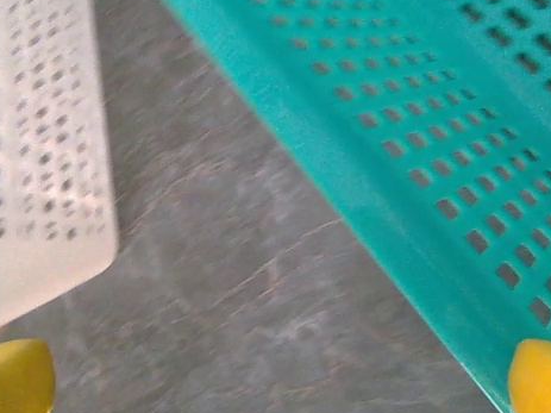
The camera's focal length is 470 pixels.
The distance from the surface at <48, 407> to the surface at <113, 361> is 17.5 cm.
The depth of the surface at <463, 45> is 17.4 cm.
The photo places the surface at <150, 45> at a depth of 25.5 cm.
